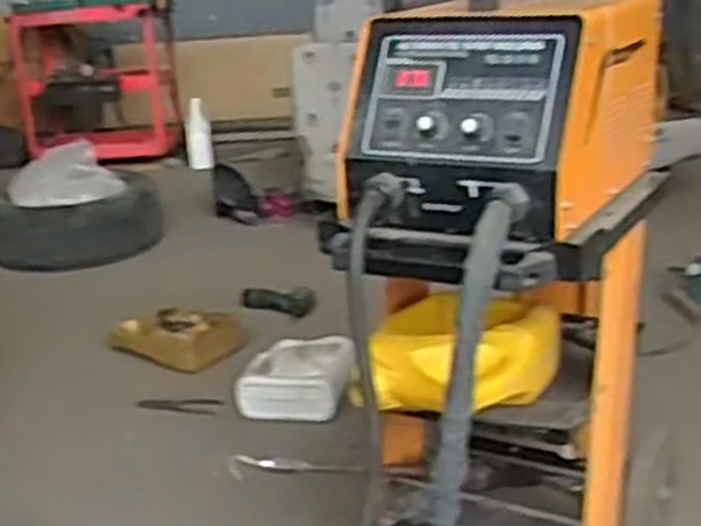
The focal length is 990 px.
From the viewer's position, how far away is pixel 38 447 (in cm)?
204.9

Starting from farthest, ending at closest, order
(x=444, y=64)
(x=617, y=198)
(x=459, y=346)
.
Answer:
1. (x=617, y=198)
2. (x=444, y=64)
3. (x=459, y=346)

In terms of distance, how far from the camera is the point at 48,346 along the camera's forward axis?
8.442ft

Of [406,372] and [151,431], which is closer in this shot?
[406,372]

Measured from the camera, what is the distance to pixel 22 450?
204.3cm

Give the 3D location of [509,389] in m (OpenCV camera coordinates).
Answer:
(0.201, 0.160, 1.268)

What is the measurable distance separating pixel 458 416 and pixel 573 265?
0.696 feet

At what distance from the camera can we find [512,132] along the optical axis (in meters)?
1.153

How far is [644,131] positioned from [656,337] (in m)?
1.338

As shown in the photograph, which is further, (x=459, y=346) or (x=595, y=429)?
(x=595, y=429)

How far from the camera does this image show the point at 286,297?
2.714m

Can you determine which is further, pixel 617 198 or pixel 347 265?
pixel 617 198

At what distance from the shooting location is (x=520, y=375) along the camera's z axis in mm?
1293

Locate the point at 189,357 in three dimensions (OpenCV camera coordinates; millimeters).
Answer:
(-367, 217, 2251)

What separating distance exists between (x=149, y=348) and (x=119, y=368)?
9.8 cm

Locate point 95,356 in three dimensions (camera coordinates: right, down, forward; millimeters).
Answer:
(-644, 236, 2480)

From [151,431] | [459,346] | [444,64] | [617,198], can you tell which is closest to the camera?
[459,346]

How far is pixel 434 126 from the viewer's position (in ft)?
3.942

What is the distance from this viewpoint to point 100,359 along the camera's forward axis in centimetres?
246.1

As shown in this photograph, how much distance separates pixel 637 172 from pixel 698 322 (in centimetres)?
121.7

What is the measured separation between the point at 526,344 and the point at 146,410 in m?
1.144

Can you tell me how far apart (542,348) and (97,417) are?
1.165 meters

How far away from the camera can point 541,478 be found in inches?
62.83
